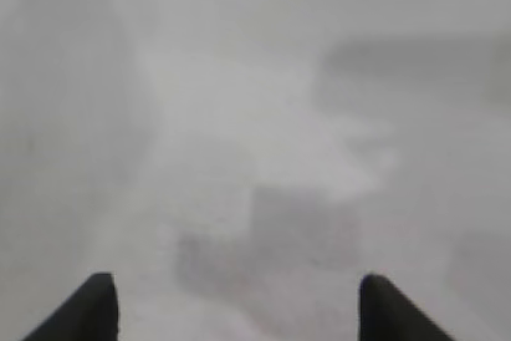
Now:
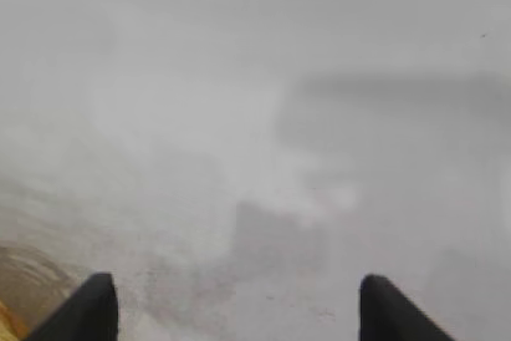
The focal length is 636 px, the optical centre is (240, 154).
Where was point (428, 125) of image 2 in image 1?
[465, 88]
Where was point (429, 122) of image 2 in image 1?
[466, 85]
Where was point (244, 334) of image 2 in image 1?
[265, 309]
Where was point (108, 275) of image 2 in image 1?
on the gripper
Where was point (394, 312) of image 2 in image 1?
on the gripper
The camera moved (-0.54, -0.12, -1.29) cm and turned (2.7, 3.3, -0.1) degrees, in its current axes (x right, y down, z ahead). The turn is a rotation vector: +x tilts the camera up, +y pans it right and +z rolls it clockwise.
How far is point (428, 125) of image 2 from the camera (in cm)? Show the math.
In image 1: (465, 88)
Lens distortion: small
Without the rotation = (465, 88) rotated by (-2.7, -3.3, 0.1) degrees = (424, 119)
Parallax in y = 119 - 125 = -6 px, too small to triangulate
Estimated depth ≈ 21.2 cm
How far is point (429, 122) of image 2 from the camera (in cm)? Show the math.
In image 1: (466, 85)
Lens distortion: small
Without the rotation = (466, 85) rotated by (-2.7, -3.3, 0.1) degrees = (425, 117)
Parallax in y = 117 - 122 = -5 px, too small to triangulate
Estimated depth ≈ 21.2 cm
